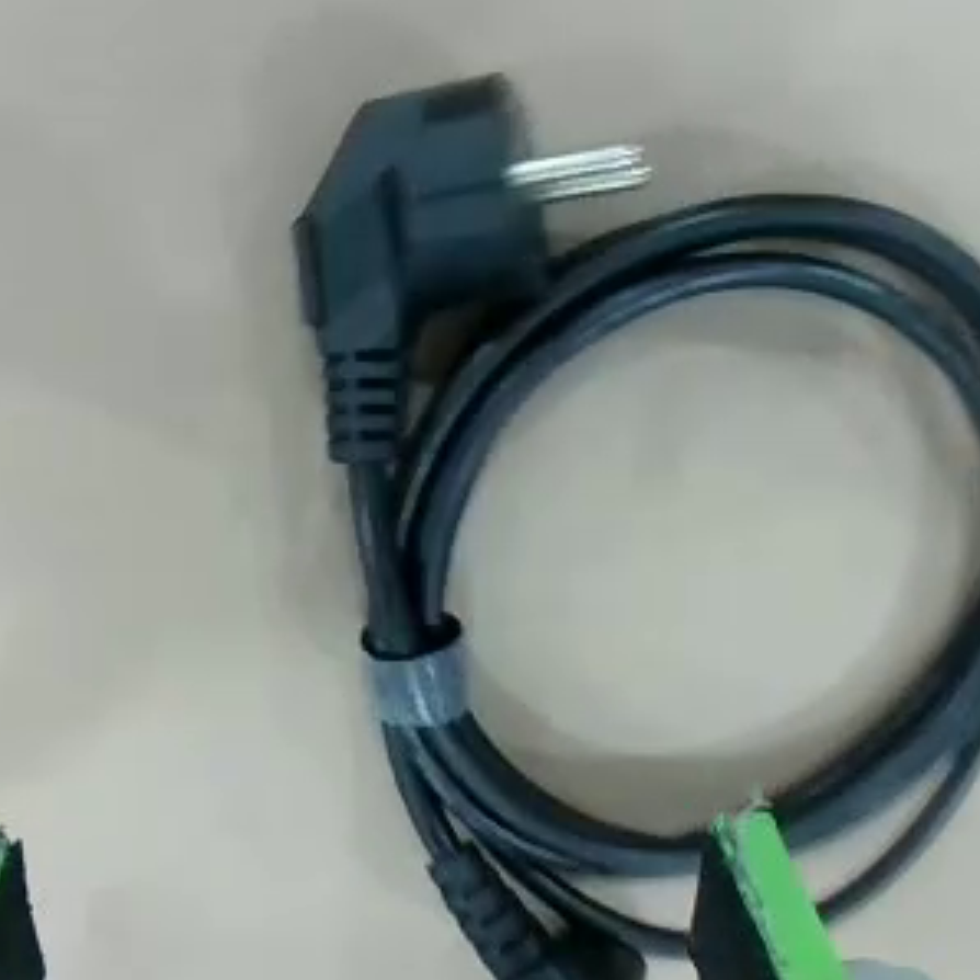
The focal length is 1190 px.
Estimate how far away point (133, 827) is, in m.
0.226
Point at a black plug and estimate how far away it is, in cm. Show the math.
Position in the image: (422, 221)
Endpoints: (330, 161), (481, 299)
Span in the image = √((481 - 330)² + (299 - 161)²) = 205 px
Physical span ≈ 3.3 cm
Distance = focal length · physical span / span in the image = 1190 · 3.3 / 205 = 19.2 cm
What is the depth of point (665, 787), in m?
0.236
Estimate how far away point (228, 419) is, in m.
0.208
